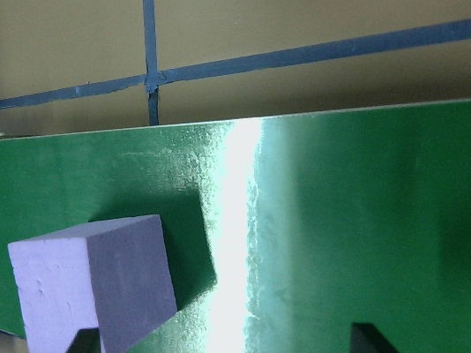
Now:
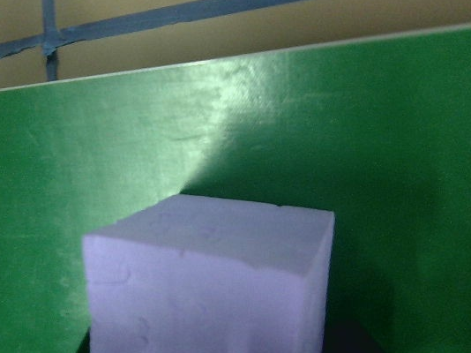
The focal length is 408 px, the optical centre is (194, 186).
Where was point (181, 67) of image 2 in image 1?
[288, 117]
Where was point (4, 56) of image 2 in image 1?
[110, 91]
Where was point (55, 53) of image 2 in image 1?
[156, 90]
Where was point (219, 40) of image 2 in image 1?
[303, 83]
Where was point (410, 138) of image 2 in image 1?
out of view
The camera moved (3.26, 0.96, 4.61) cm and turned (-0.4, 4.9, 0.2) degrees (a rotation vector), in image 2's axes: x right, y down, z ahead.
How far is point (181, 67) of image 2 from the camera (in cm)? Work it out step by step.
In image 1: (288, 117)
Lens distortion: small
With the camera's turn undone = (288, 117) rotated by (0.4, -4.9, -0.2) degrees = (252, 115)
Disparity in x = 252 - 181 = 71 px
Pixels from centre = 252 - 194 = 58 px
Depth = (focal length · move right - pixels from centre · move ahead) / disparity = (408 · 3.26 - 58 · 4.61) / 71 = (1330.08 - 267.38) / 71 = 1062.7 / 71 = 15.0 cm
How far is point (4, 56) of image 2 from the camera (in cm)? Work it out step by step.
In image 1: (110, 91)
Lens distortion: small
With the camera's turn undone = (110, 91) rotated by (0.4, -4.9, -0.2) degrees = (72, 86)
Disparity in x = 72 - 4 = 68 px
Pixels from centre = 72 - 194 = -122 px
Depth = (focal length · move right - pixels from centre · move ahead) / disparity = (408 · 3.26 - (-122) · 4.61) / 68 = (1330.08 - (-562.42)) / 68 = 1892.5 / 68 = 27.8 cm
